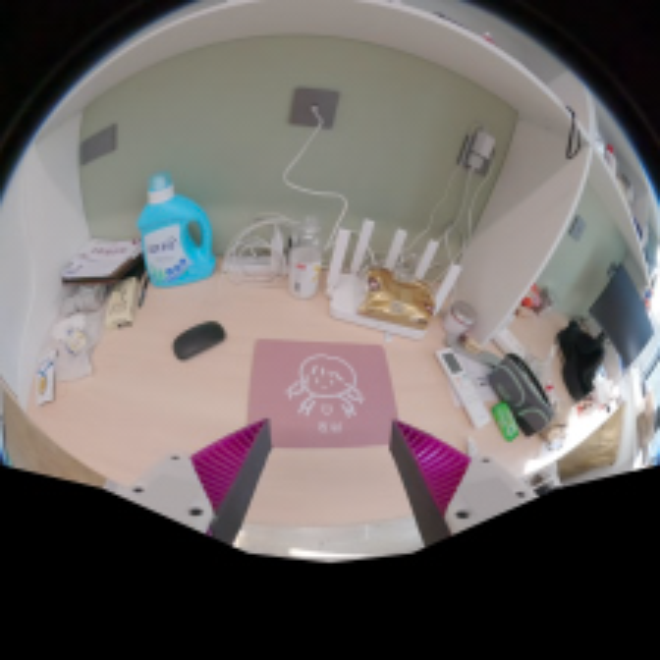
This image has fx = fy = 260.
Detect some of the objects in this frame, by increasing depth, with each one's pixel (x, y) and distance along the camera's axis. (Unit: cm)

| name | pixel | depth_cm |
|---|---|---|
| green packet | [502, 416] | 43.9 |
| pink mouse pad | [310, 393] | 43.9 |
| black computer mouse | [195, 340] | 44.3 |
| blue detergent bottle | [169, 254] | 47.5 |
| white remote control | [455, 372] | 49.7 |
| clear plastic bottle | [304, 254] | 50.6 |
| gold foil package | [390, 302] | 51.7 |
| white wifi router | [346, 293] | 57.5 |

